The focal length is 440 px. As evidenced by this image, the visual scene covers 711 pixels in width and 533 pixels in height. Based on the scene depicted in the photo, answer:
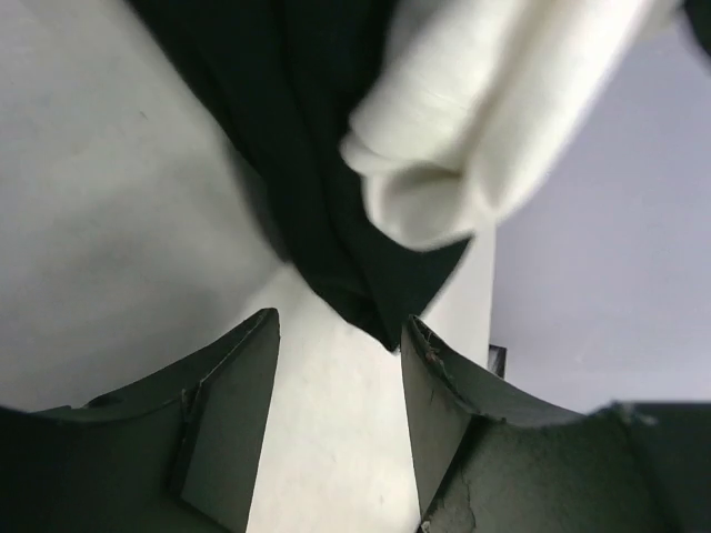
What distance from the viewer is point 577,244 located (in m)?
0.484

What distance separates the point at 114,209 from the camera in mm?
110

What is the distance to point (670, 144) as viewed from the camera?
0.389 metres

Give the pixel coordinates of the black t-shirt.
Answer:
(321, 146)

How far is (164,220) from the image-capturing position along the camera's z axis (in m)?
0.123

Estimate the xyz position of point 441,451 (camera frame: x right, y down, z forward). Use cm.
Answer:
(1.6, 3.3, 8.0)

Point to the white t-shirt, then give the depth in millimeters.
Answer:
(489, 122), 113 millimeters

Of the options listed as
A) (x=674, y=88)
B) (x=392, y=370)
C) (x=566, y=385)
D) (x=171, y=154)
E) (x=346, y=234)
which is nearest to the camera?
(x=171, y=154)

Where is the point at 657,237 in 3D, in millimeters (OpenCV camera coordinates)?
(306, -35, 435)

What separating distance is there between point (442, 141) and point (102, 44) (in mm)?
85

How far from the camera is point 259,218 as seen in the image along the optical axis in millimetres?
156

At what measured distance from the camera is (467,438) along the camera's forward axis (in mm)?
62

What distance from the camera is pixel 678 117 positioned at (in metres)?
0.376

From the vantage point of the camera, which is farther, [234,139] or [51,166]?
[234,139]

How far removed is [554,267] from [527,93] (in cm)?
45.4

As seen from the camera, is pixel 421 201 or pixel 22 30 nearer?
pixel 22 30

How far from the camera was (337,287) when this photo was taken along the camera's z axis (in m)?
0.175

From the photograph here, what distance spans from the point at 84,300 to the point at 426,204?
0.097m
